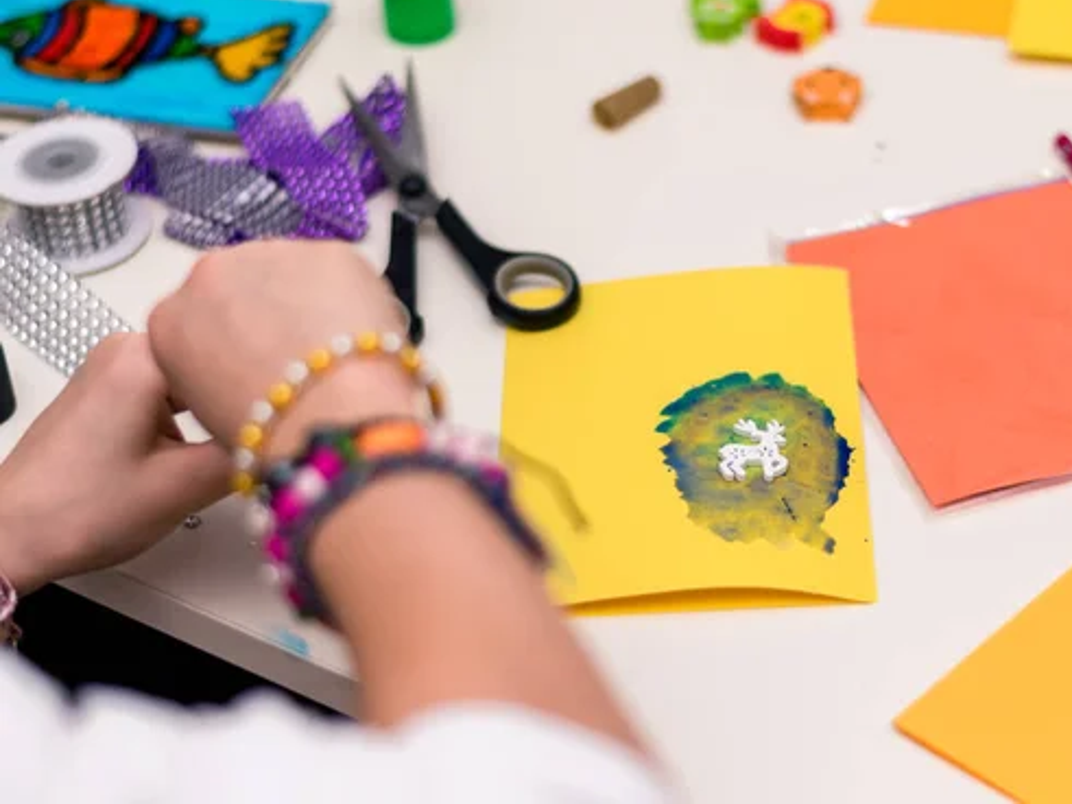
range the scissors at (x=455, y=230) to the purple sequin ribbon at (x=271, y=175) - 3.4 in
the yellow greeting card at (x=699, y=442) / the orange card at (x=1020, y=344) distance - 5.2 in
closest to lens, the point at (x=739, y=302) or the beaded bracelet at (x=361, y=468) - the beaded bracelet at (x=361, y=468)
